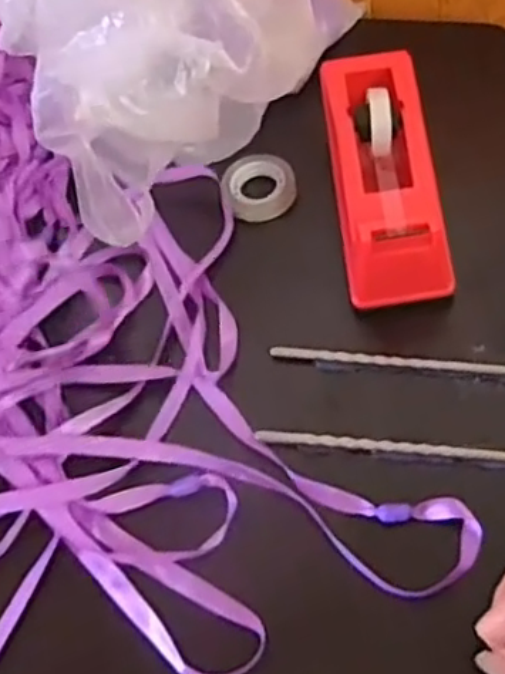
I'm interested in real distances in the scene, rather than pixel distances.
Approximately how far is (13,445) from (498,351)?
266mm

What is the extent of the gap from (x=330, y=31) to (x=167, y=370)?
27.6 cm

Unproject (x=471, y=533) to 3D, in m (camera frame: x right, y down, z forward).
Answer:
(0.109, 0.095, 0.410)

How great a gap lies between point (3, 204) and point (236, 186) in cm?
14.5

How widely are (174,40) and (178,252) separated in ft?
0.463

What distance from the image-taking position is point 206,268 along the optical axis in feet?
1.660

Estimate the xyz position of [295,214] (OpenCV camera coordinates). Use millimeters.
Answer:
(29, -82, 537)

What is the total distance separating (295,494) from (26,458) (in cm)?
14.1

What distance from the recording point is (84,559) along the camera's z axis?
0.438m

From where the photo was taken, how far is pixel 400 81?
472 mm

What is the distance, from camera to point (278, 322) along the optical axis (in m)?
0.504

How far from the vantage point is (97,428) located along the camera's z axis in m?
0.468

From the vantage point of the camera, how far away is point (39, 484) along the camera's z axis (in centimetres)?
45.4

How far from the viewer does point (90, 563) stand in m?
0.438

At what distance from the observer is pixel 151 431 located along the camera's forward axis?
46.2cm

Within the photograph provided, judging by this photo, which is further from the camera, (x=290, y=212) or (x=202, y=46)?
(x=290, y=212)

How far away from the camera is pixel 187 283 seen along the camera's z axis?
1.661 feet

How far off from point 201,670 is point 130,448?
0.371 ft

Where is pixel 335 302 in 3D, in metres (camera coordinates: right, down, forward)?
(0.052, -0.022, 0.507)
